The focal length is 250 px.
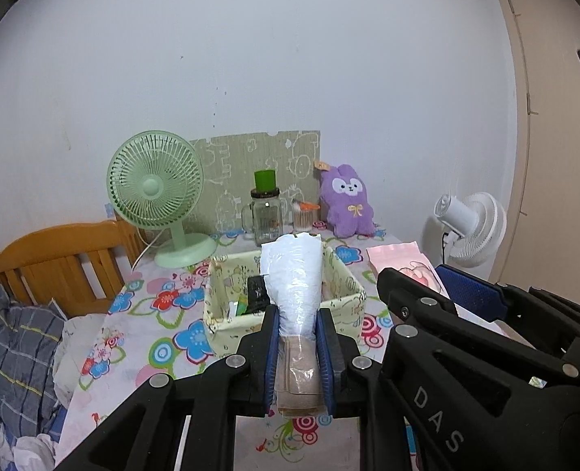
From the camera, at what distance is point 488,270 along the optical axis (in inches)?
42.22

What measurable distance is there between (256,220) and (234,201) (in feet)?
0.490

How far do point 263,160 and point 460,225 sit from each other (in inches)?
26.47

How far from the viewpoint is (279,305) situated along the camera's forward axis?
0.111 m

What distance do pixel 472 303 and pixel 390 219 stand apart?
2.595ft

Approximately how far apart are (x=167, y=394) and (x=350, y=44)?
852mm

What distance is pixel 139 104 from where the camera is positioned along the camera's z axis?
536 millimetres

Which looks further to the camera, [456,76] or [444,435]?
[456,76]

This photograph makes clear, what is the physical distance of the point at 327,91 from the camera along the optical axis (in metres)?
0.639

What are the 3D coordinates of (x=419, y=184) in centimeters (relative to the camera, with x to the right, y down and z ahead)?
(47.3, -19.1, 81.9)

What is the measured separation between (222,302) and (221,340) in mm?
103

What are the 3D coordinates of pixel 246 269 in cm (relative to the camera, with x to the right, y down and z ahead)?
(-7.0, 5.4, 39.4)

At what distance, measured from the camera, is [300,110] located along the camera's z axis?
0.648m

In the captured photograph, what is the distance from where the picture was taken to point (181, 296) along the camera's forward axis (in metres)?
0.447

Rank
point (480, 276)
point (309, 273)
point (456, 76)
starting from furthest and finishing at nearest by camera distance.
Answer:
point (480, 276) → point (456, 76) → point (309, 273)

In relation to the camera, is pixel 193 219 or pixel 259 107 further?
pixel 193 219

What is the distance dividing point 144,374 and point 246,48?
0.770m

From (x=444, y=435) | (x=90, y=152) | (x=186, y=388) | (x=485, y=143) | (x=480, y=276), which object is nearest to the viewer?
(x=444, y=435)

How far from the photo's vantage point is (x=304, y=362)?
0.298 feet

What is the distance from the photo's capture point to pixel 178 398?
2.36 inches

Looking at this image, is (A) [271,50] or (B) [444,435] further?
(A) [271,50]

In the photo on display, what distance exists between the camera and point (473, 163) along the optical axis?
0.837 meters

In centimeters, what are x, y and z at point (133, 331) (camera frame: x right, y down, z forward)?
(-27.4, 16.3, 35.0)
